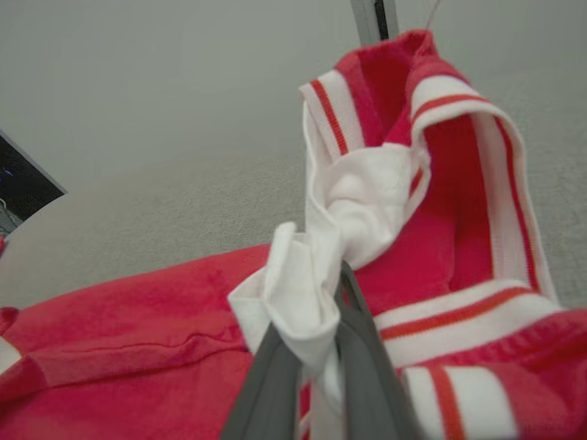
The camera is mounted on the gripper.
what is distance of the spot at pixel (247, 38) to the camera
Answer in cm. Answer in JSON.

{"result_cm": 58}

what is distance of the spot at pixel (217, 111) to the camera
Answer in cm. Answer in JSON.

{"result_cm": 70}

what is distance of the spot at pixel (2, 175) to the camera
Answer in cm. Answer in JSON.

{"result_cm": 134}

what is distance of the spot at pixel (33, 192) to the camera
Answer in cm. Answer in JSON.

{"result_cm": 145}

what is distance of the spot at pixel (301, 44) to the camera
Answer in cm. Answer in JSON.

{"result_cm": 57}

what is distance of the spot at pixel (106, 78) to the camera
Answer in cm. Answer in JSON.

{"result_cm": 70}

